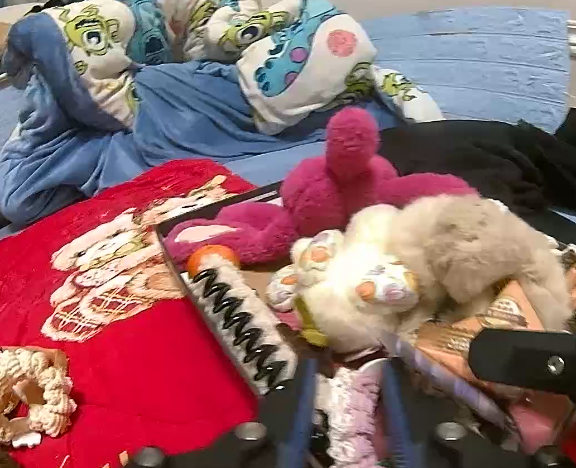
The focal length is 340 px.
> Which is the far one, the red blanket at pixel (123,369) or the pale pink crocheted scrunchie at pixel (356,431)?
the red blanket
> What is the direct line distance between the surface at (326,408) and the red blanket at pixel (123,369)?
14.5 cm
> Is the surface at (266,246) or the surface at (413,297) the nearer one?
the surface at (413,297)
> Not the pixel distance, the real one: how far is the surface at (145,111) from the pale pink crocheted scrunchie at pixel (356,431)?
86.4 cm
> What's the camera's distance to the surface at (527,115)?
62.2 cm
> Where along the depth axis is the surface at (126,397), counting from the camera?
16.7 cm
